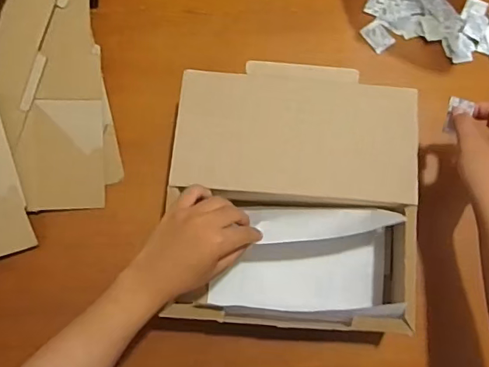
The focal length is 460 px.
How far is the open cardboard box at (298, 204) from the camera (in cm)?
54.0
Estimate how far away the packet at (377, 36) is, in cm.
62.7
